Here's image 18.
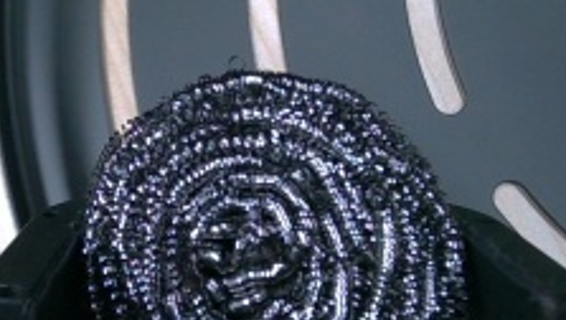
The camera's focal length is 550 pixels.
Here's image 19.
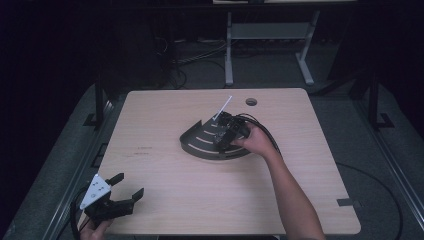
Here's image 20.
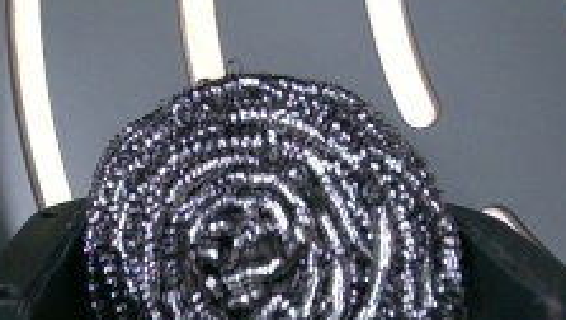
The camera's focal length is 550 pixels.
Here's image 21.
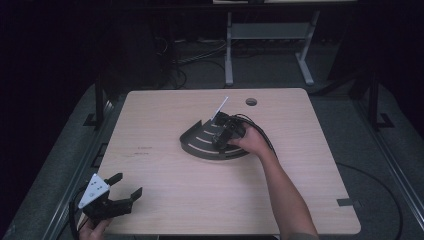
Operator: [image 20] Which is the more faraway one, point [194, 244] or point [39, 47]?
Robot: Point [39, 47]
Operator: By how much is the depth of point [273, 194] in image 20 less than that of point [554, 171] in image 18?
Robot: 0.075 m
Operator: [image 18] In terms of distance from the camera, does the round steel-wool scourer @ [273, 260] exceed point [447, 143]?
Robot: No
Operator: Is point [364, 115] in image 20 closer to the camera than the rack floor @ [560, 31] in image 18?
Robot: Yes
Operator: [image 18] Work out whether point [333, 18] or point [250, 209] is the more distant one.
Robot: Point [333, 18]
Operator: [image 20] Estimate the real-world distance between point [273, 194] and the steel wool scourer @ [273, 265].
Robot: 0.009 m
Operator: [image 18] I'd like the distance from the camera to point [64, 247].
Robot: 0.074 m
